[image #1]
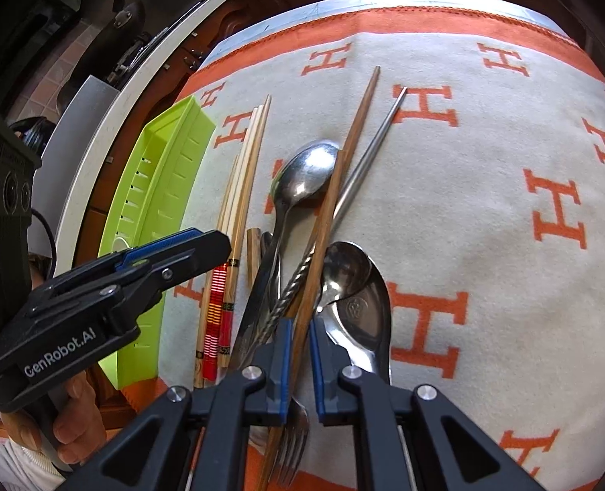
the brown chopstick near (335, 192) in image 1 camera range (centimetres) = 14.3
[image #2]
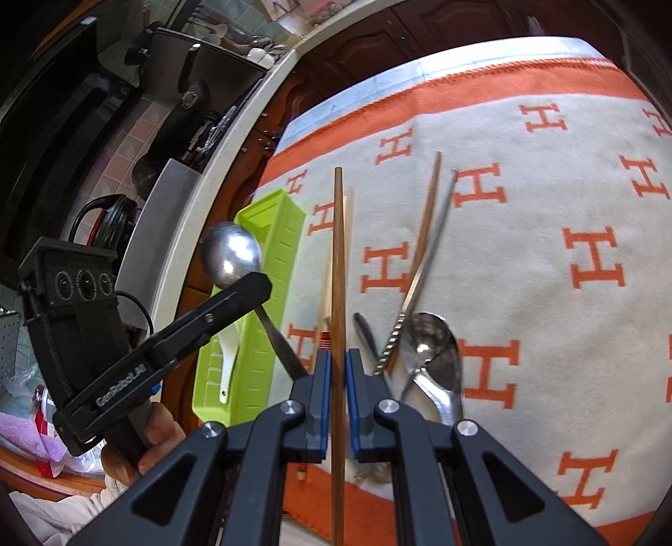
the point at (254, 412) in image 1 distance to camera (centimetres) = 6.1
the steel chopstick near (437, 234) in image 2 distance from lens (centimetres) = 19.2
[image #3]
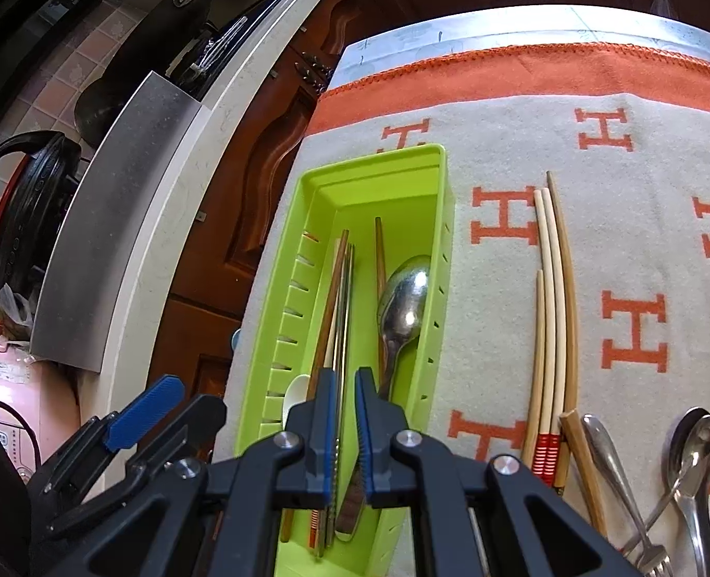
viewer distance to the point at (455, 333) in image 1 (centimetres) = 9.8
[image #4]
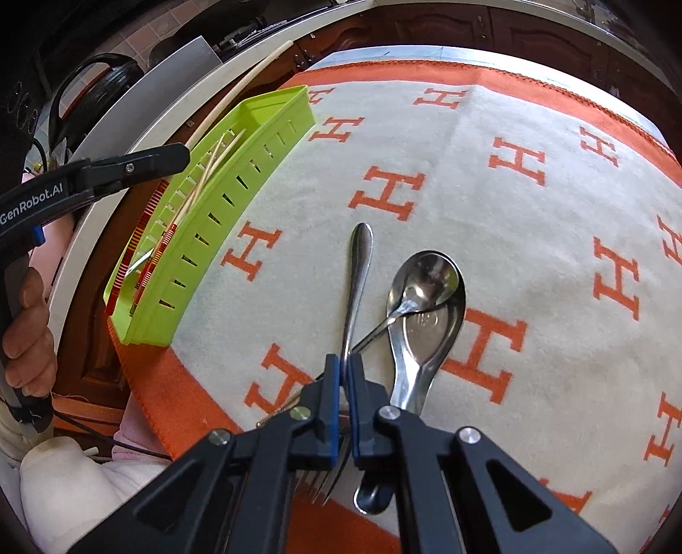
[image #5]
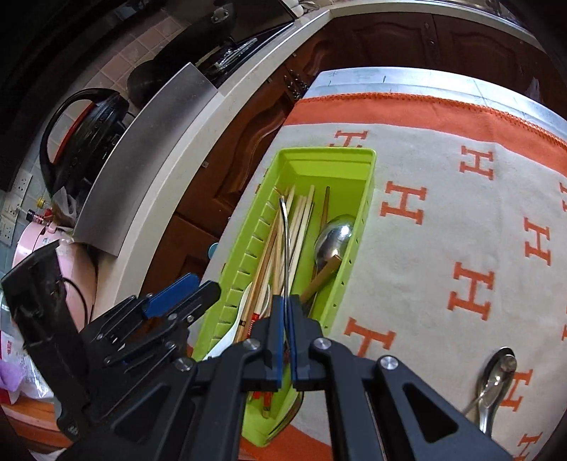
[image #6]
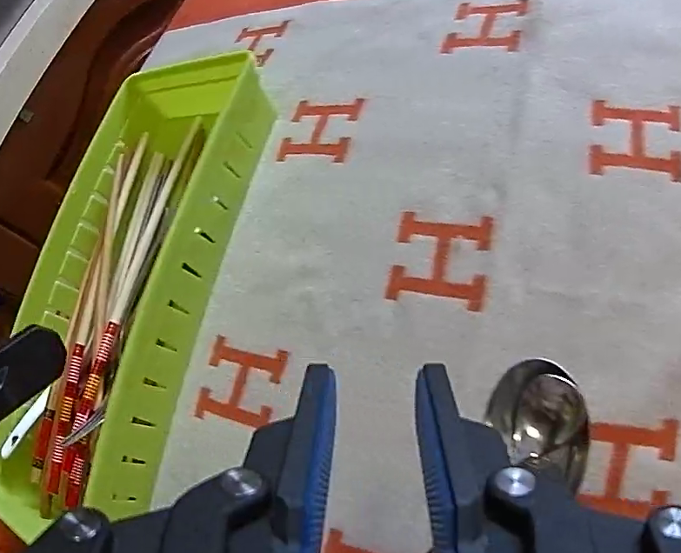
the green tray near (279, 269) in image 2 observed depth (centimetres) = 28.2
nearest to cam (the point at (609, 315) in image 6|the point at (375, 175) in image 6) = point at (609, 315) in image 6
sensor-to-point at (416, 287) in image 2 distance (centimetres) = 18.9
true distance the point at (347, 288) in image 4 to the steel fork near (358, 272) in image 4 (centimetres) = 1.1
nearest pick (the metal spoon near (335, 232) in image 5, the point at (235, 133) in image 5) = metal spoon near (335, 232) in image 5
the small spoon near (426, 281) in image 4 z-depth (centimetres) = 13.3
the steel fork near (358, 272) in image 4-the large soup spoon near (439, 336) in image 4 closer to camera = large soup spoon
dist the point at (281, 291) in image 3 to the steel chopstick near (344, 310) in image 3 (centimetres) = 4.7
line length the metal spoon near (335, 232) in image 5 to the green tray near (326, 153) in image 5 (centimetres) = 8.8
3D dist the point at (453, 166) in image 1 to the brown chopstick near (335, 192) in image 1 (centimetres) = 7.4
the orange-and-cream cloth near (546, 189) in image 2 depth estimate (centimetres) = 13.8
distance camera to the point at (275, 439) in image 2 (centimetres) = 6.3
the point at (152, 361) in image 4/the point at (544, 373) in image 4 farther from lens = point at (152, 361) in image 4
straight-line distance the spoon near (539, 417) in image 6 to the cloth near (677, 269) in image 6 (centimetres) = 8.5
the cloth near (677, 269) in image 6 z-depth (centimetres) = 18.8
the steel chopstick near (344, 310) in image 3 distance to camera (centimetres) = 22.6
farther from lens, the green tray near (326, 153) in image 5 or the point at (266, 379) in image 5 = green tray near (326, 153) in image 5
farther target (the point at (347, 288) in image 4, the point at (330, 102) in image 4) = point at (330, 102) in image 4
